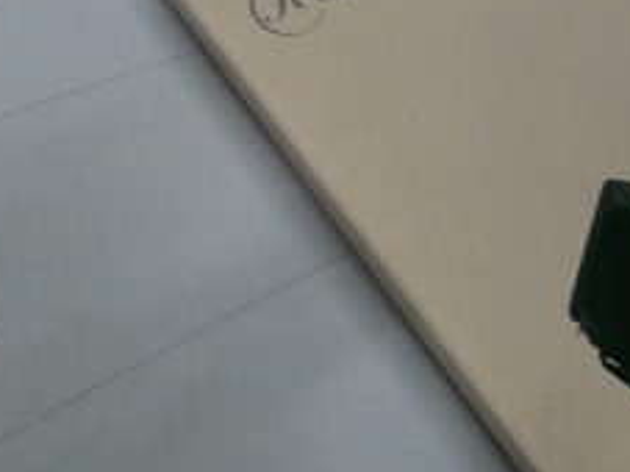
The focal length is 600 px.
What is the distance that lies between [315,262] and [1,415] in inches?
4.14

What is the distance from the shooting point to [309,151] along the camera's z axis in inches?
8.44

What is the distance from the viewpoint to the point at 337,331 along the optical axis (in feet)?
0.628

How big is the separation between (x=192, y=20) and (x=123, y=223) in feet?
0.270

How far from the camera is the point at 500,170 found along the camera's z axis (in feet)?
0.770

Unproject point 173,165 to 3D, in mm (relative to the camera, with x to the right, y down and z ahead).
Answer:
(-48, -24, 201)

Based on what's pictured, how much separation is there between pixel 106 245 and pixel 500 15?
0.635 ft

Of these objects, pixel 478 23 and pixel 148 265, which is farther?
pixel 478 23

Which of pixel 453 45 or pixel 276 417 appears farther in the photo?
pixel 453 45

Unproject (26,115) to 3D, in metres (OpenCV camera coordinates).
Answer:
(-0.097, -0.041, 0.192)

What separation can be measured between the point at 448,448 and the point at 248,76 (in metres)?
0.137

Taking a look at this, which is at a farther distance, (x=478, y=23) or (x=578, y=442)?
(x=478, y=23)

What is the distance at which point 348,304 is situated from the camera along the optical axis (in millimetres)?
197

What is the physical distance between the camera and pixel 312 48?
0.237 m

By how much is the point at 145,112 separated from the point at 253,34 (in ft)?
0.182

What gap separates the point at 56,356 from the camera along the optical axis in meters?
0.161

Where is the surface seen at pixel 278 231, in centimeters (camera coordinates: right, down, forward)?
(-1.3, -0.1, 20.1)

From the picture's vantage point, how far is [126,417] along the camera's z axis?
160mm

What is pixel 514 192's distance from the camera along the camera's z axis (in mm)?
232

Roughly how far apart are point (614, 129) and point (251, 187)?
0.493 feet

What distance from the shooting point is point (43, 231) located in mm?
176
